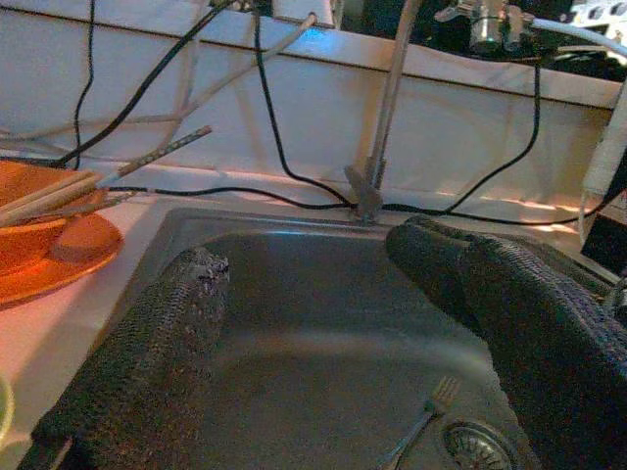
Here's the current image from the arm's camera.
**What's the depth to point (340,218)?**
About 54.3 centimeters.

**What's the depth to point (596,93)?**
About 55.5 centimeters.

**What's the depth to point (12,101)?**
About 44.7 centimeters.

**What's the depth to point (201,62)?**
About 46.2 centimeters.

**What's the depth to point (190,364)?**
About 7.4 centimeters.

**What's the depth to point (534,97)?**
About 56.4 centimeters.

